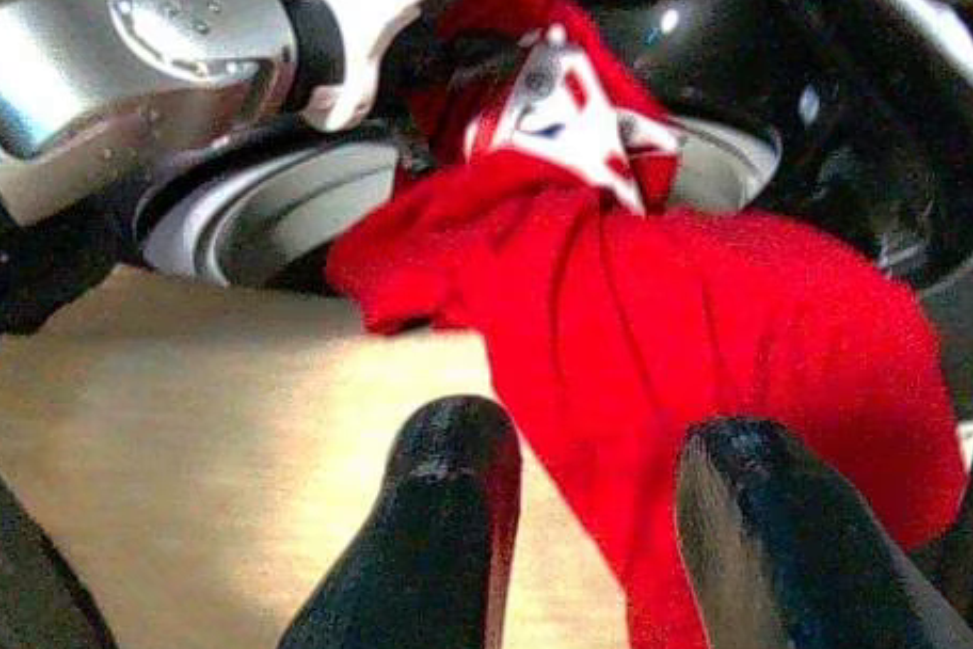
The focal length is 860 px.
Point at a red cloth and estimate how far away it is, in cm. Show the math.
Pixel: (632, 327)
Edges: (544, 462), (827, 235)
Size in the image = sqrt((827 - 544)**2 + (462 - 235)**2) = 363 px
True size ~ 13.9 cm
Distance = focal length * true size / size in the image = 860 * 13.9 / 363 = 32.9 cm
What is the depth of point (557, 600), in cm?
37.0
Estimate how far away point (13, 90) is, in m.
0.268
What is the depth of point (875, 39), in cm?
43.9
